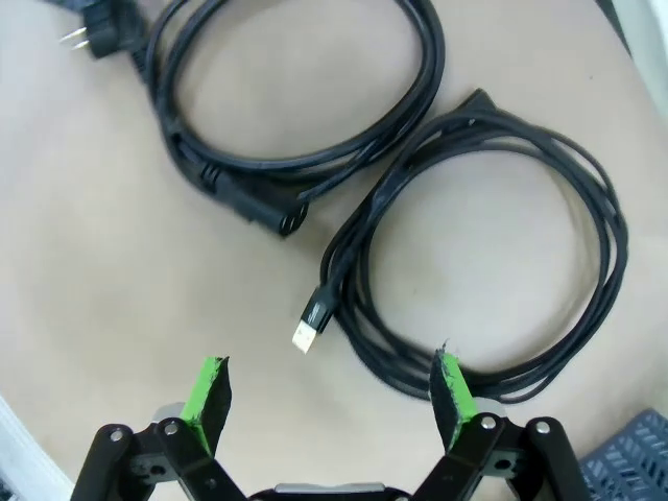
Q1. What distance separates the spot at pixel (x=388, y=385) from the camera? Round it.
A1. ~21 cm

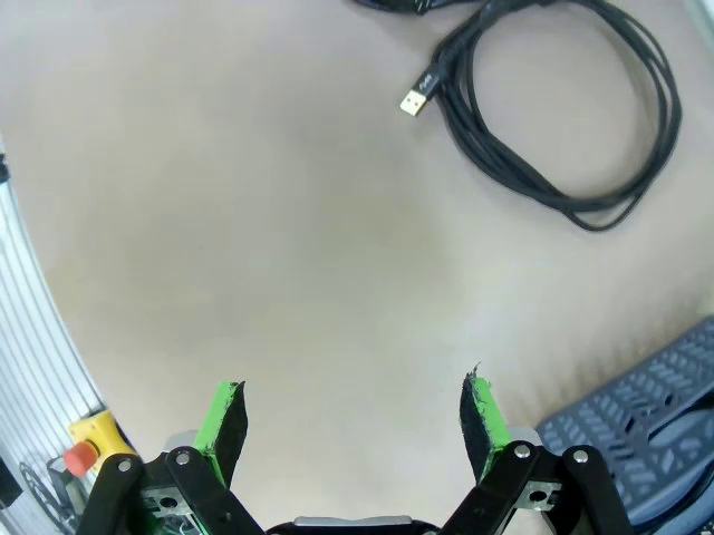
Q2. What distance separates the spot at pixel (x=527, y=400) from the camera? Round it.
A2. ~26 cm

